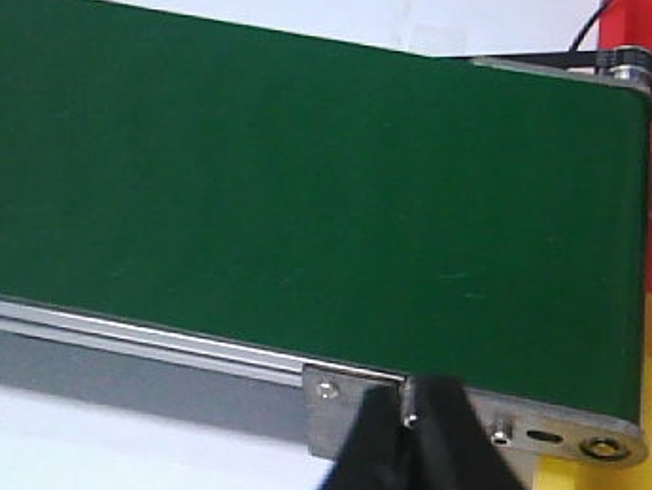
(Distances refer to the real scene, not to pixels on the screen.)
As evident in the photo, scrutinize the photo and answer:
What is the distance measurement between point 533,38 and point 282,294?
0.816 ft

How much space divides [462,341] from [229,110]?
134 millimetres

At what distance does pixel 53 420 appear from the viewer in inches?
14.81

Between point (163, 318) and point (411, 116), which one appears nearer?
point (163, 318)

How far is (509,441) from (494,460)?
22.5 cm

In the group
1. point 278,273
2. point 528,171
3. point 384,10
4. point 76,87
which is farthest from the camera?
point 384,10

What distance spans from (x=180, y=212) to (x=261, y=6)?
0.206m

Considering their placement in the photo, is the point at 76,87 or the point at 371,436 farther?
the point at 76,87

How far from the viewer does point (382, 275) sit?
326 mm

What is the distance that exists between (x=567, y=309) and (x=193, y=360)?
12.9 cm

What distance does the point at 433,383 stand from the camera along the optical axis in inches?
4.37

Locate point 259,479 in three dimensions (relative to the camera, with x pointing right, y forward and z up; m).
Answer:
(-0.024, 0.360, -0.088)

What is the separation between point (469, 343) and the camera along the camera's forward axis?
310 millimetres

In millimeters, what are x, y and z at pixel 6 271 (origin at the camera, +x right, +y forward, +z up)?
(-108, 330, -9)

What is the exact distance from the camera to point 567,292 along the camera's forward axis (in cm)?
32.0

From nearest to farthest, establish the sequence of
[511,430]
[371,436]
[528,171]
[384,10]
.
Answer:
[371,436] < [511,430] < [528,171] < [384,10]

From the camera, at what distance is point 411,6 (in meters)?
0.510

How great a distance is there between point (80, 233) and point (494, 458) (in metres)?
0.269

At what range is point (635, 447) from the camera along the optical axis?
0.295 metres

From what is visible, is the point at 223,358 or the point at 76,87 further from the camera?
the point at 76,87

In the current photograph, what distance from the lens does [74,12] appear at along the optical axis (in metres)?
0.404

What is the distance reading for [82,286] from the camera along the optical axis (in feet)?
1.071

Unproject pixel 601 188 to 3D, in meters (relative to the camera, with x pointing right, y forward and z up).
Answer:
(0.105, 0.346, 0.021)
